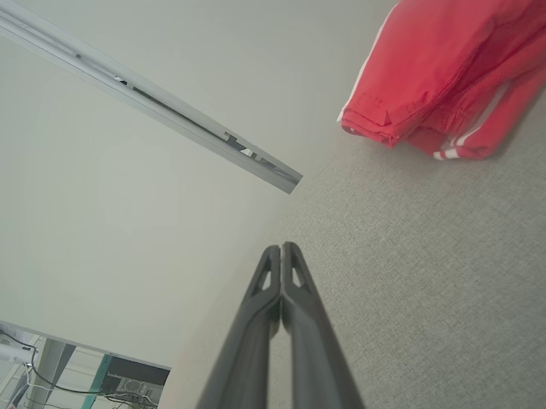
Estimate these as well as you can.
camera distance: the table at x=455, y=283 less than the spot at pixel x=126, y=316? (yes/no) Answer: yes
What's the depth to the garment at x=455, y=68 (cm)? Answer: ~18.1 centimeters
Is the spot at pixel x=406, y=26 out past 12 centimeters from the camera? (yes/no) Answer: yes
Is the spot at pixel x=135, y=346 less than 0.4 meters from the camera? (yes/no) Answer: no
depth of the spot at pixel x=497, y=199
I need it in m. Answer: ~0.172 meters
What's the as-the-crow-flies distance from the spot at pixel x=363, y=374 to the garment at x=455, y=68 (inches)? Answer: ~8.7 inches
